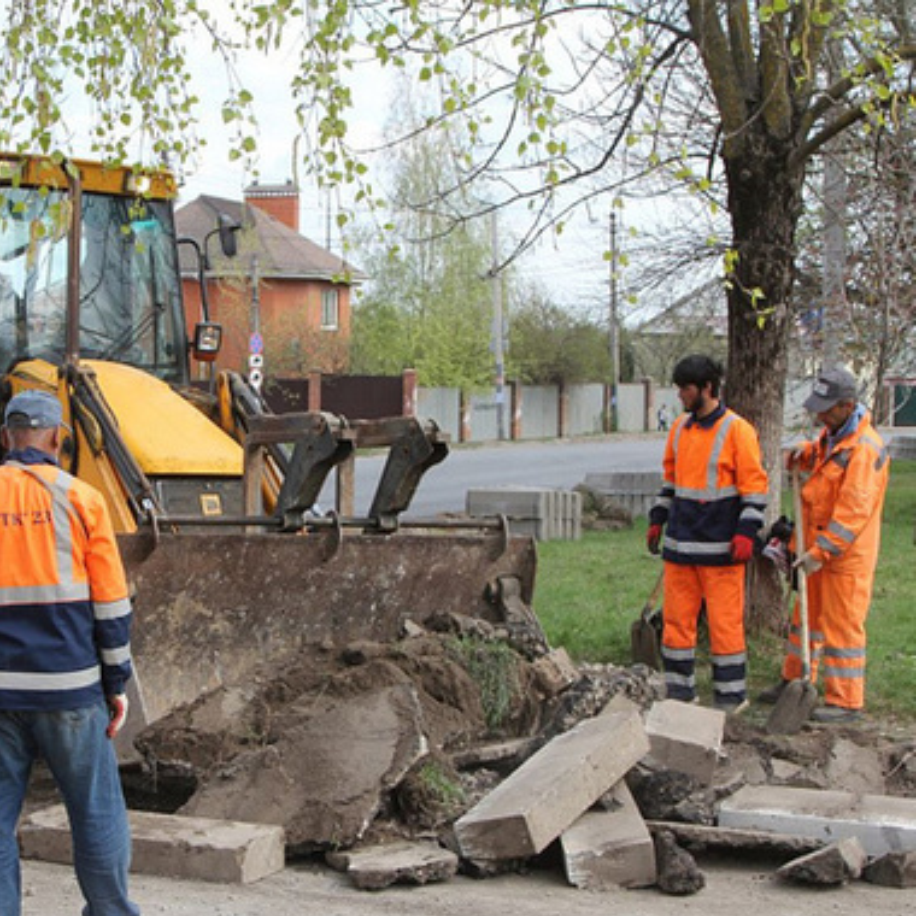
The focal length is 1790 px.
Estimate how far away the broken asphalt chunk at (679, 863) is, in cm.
648.4
